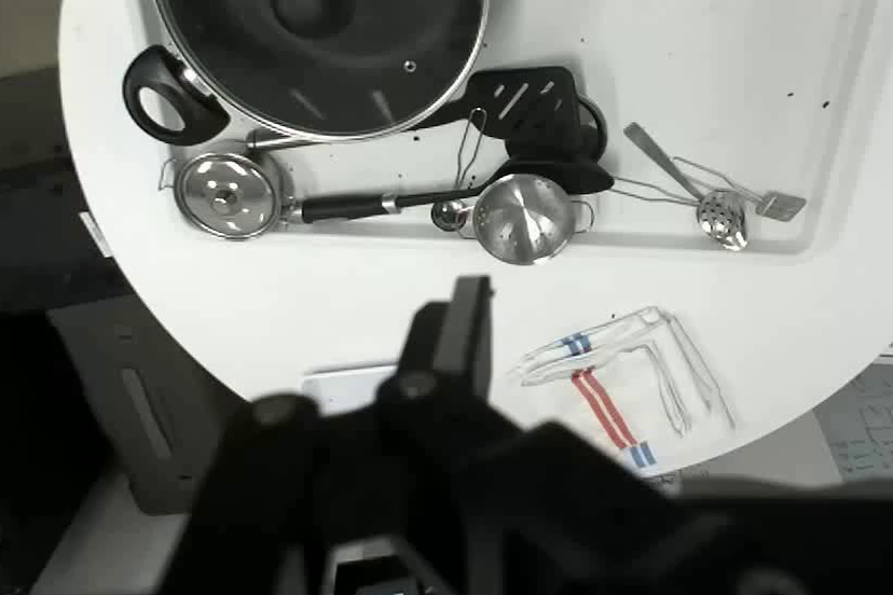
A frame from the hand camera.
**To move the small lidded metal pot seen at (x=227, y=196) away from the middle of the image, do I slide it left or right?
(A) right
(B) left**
(B)

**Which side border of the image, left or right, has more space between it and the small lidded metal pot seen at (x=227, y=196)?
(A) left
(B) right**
(B)

